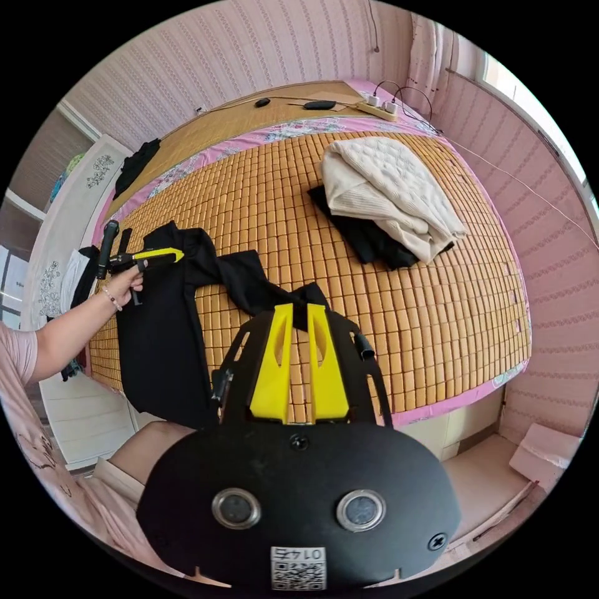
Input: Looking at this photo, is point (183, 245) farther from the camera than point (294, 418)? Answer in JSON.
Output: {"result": true}
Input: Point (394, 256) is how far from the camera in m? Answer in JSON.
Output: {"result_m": 0.256}
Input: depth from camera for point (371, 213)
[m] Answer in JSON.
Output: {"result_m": 0.254}
